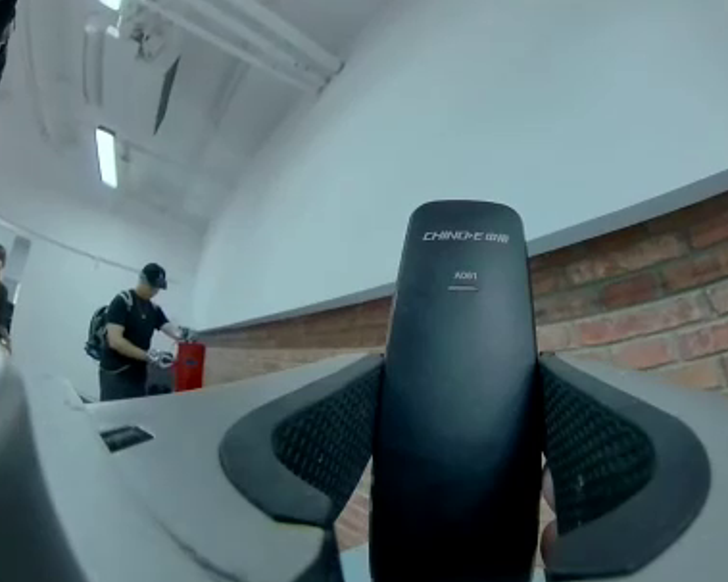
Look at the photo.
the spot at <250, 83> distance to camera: 77 in
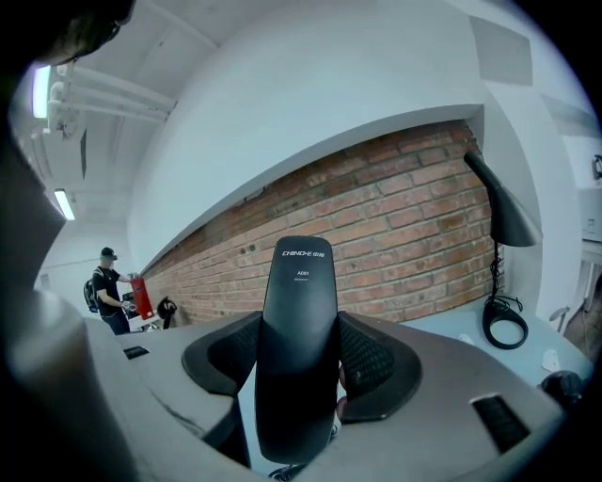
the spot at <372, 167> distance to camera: 17 in
